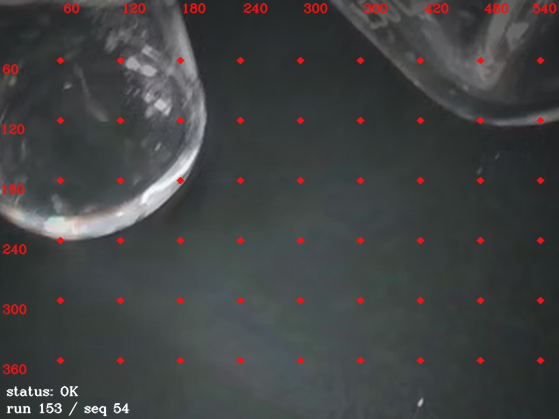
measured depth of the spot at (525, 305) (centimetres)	26
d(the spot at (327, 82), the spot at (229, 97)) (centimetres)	3
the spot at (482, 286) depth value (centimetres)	27
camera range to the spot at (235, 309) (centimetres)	27
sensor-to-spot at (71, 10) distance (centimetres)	23
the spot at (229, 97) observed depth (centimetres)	30
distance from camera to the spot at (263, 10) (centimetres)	32
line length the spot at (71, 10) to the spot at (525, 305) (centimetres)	12
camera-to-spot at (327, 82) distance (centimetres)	30
